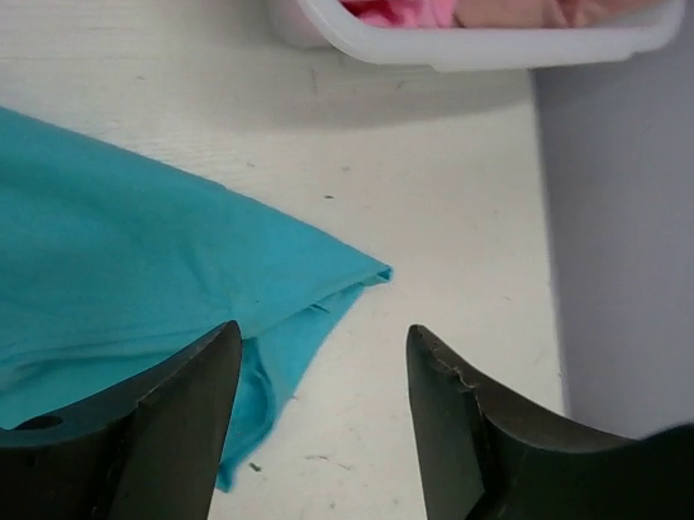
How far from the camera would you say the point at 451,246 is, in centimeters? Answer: ~35.5 centimeters
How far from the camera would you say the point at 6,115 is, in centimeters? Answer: ~20.9 centimeters
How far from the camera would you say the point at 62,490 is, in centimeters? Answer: ~5.4 centimeters
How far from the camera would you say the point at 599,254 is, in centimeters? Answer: ~41.4 centimeters
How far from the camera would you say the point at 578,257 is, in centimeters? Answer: ~43.0 centimeters
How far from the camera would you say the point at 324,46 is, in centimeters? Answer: ~29.3 centimeters
